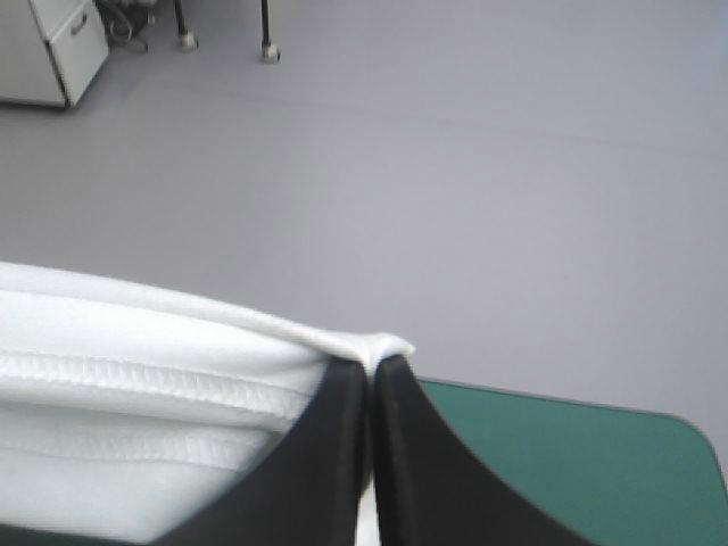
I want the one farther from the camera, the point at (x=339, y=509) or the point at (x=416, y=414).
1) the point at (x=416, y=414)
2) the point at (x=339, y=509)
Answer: 1
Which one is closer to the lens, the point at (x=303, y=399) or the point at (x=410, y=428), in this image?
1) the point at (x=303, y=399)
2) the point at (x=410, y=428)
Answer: 2
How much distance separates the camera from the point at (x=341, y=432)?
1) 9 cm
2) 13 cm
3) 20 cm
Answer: 1
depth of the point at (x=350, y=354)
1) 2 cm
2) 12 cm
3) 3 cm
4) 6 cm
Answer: 2
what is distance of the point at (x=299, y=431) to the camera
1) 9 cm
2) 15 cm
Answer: 1
